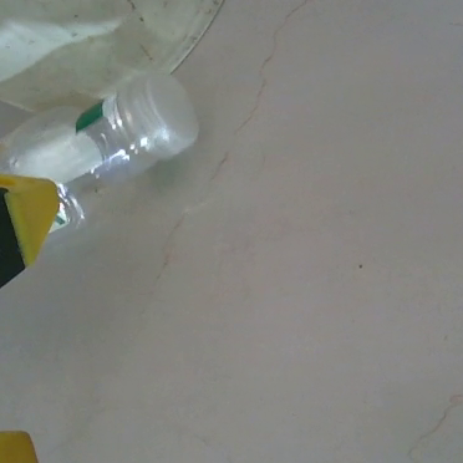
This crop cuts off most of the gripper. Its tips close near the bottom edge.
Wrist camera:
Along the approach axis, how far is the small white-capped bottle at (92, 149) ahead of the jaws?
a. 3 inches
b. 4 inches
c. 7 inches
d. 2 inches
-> c. 7 inches
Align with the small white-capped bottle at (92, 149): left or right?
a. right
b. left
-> b. left
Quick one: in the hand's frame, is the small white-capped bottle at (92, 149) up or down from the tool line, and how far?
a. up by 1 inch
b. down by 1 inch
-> a. up by 1 inch
